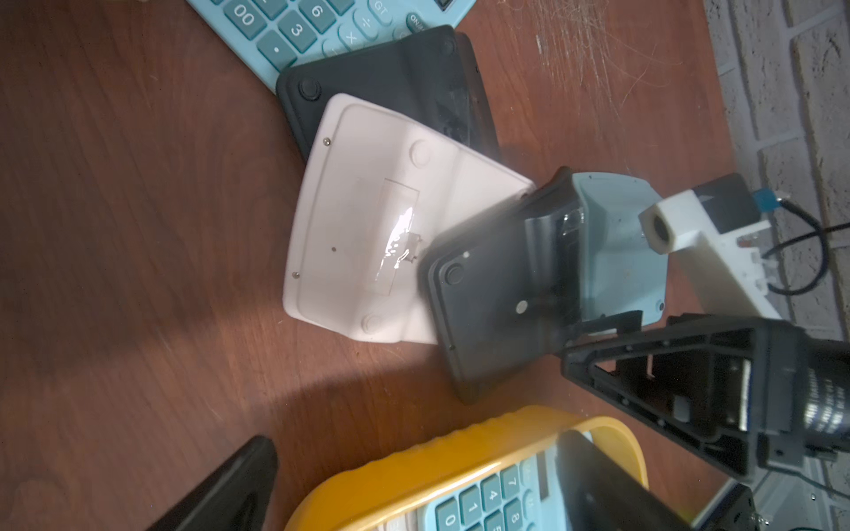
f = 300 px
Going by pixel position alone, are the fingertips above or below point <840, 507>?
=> above
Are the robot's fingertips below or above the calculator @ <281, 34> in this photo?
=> below
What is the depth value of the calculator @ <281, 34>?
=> approx. 170 millimetres
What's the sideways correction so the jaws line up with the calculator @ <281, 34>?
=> 78 millimetres to the left
